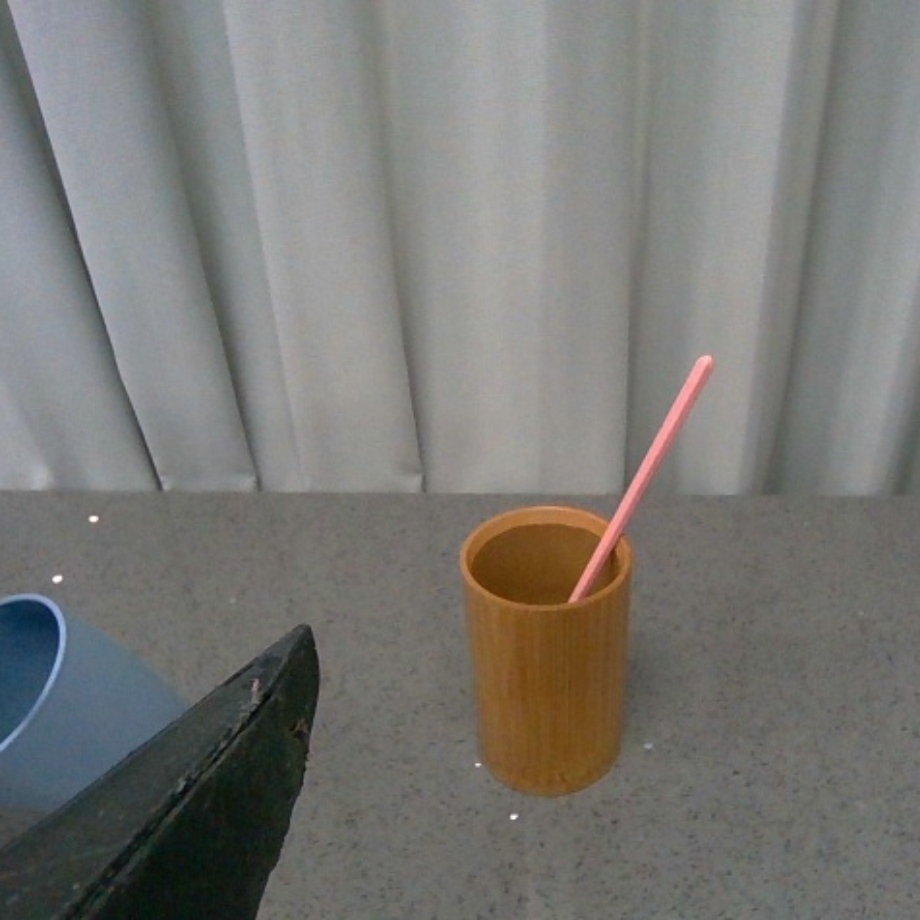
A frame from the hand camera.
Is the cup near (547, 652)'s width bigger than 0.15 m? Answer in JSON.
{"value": false}

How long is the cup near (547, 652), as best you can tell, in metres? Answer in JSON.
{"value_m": 0.150}

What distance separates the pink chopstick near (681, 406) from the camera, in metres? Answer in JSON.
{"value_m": 0.358}

